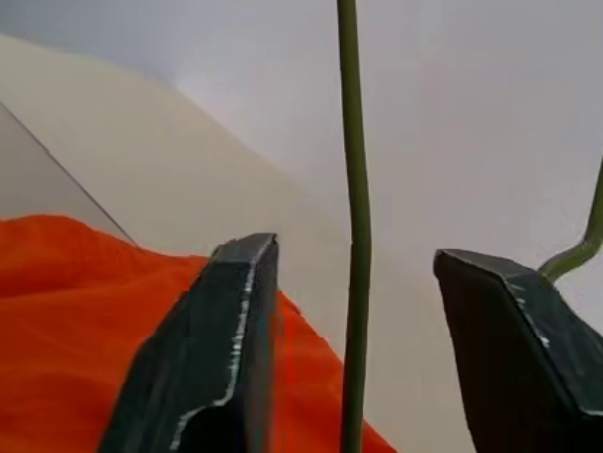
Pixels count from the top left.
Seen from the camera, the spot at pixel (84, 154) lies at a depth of 48.0 centimeters.
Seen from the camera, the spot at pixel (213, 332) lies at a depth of 6.7 centimeters.
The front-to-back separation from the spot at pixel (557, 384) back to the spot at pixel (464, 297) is 2.6 centimeters.
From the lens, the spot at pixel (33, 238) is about 30.4 centimeters away.
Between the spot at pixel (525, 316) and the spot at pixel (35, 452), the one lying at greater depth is the spot at pixel (35, 452).
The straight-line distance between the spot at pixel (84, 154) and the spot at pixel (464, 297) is 44.9 centimeters.
